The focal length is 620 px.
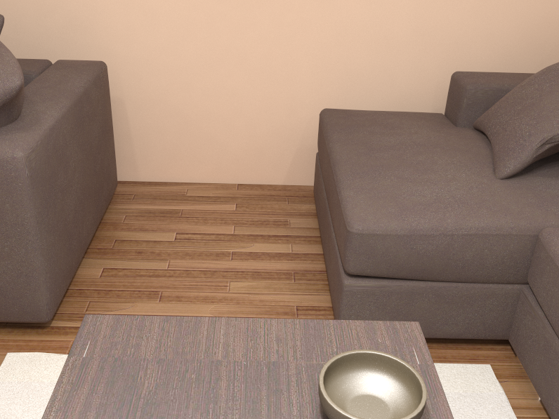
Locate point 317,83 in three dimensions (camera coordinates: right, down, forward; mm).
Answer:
(204, -683, 3403)

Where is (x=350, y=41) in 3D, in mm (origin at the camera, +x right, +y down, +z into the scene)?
(374, -886, 3302)

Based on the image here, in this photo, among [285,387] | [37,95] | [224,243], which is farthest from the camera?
[224,243]

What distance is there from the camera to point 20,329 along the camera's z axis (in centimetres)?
238

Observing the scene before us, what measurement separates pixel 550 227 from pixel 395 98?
151 cm

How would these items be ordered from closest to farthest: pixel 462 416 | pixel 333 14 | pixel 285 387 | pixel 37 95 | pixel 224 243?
pixel 285 387 → pixel 462 416 → pixel 37 95 → pixel 224 243 → pixel 333 14

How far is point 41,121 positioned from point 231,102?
134 cm

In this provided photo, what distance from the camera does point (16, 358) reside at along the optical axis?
2.22 meters

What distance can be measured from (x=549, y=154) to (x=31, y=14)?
257 cm

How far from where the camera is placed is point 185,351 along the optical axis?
146cm

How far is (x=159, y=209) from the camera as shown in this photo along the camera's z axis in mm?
3327

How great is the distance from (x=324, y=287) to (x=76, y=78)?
1446mm

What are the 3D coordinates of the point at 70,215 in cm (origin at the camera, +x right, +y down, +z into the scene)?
(-85, 2, 252)

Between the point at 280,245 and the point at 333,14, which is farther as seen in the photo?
the point at 333,14

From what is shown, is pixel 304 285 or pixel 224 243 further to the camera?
pixel 224 243

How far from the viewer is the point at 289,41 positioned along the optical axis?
130 inches

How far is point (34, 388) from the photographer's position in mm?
2088

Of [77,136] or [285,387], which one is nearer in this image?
[285,387]

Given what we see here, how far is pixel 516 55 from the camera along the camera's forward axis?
3361 millimetres

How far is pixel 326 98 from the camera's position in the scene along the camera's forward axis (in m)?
3.44

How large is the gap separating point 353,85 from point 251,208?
0.87 meters

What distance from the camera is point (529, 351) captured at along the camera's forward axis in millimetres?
2175

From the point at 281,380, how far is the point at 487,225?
109cm
